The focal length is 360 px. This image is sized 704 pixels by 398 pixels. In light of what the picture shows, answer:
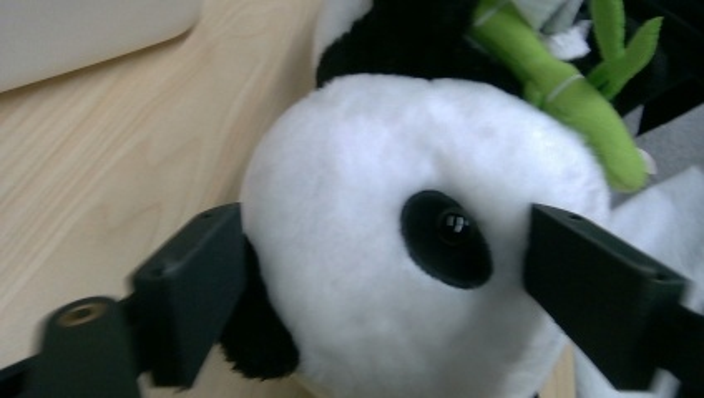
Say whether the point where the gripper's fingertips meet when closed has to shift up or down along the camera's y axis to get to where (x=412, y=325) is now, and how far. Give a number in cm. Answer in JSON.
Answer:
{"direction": "down", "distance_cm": 3.1}

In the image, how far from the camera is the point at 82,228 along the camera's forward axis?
159mm

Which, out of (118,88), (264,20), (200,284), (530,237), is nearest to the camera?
(200,284)

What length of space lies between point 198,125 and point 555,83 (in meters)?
0.171

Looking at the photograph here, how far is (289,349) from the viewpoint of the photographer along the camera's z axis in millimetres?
103

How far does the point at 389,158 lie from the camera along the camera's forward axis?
0.121 metres

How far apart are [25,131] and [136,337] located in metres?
0.168

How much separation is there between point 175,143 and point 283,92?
7.1 cm

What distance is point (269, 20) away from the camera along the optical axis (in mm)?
246

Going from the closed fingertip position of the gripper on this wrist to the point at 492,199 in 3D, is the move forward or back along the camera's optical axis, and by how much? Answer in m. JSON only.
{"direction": "back", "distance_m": 0.019}

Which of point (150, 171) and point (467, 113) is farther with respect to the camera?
point (150, 171)

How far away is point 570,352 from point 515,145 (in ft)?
0.518

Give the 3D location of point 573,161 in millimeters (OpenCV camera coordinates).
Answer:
(59, -10, 96)

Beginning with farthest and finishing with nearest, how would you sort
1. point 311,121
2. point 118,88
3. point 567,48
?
point 118,88 → point 567,48 → point 311,121

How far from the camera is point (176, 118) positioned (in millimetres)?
194

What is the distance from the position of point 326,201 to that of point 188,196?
93 millimetres

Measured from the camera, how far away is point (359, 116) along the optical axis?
0.126m

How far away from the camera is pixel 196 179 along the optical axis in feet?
0.601

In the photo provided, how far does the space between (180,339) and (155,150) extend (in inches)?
5.83

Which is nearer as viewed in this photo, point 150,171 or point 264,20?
point 150,171

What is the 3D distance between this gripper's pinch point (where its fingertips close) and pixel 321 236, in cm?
2.0

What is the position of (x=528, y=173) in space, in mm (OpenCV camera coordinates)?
(46, -7, 94)

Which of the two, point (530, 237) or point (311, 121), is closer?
point (530, 237)

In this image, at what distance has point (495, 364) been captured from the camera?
0.092 m

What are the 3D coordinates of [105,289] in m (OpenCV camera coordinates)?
(-0.105, 0.038, 0.152)

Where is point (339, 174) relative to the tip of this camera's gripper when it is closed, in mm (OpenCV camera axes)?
(-14, -16, 7)

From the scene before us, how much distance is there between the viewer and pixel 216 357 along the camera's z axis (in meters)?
0.152
